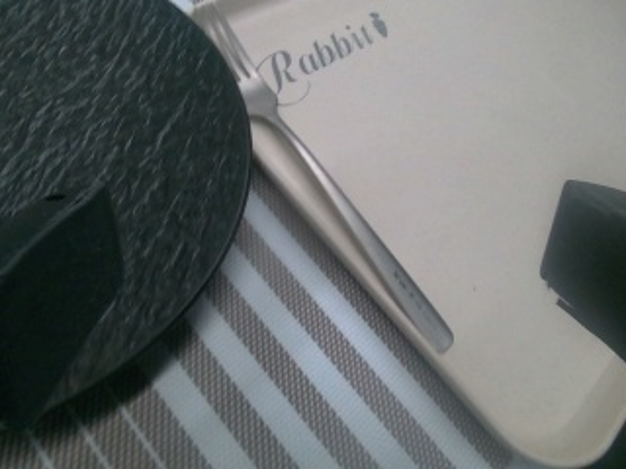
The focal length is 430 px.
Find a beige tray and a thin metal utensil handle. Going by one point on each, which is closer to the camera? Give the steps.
Beige tray: pixel (474, 104), depth ≈ 24.2 cm
Thin metal utensil handle: pixel (407, 296), depth ≈ 17.8 cm
Depths: 17.8 < 24.2
Closer to the camera: thin metal utensil handle
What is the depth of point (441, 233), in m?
0.202
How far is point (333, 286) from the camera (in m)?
0.181
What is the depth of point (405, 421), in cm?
16.4
